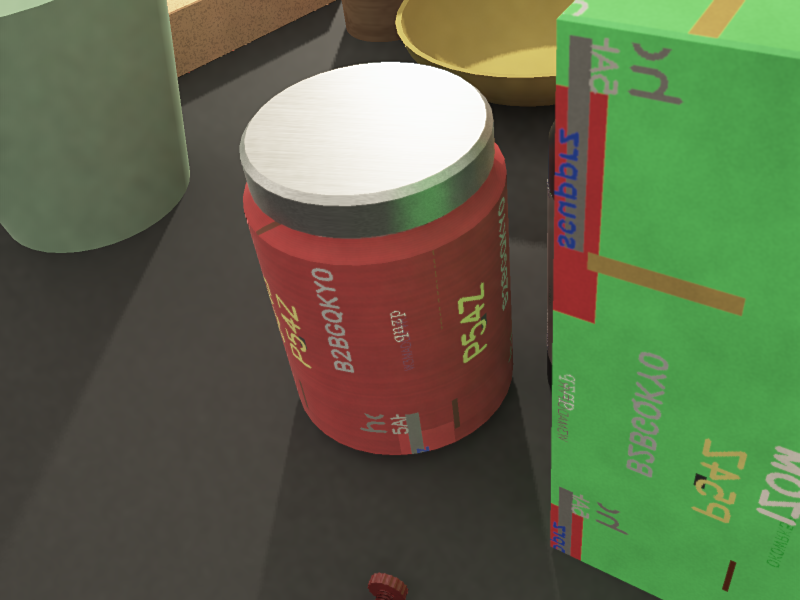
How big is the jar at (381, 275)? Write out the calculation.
Real size ≈ 13.0 cm
Endpoints: (366, 64), (394, 454)
Apparent size = √((394 - 366)² + (454 - 64)²) = 391 px
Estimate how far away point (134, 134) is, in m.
0.380
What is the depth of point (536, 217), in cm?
38.9
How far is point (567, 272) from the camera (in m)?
0.187
